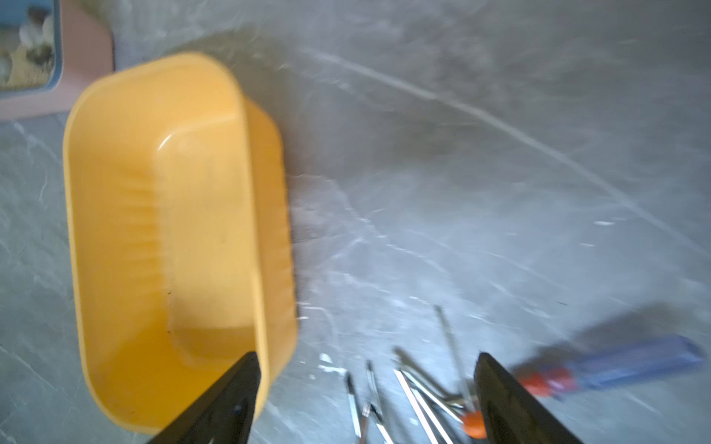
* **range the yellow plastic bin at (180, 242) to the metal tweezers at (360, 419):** 0.226 m
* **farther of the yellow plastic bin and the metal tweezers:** The yellow plastic bin
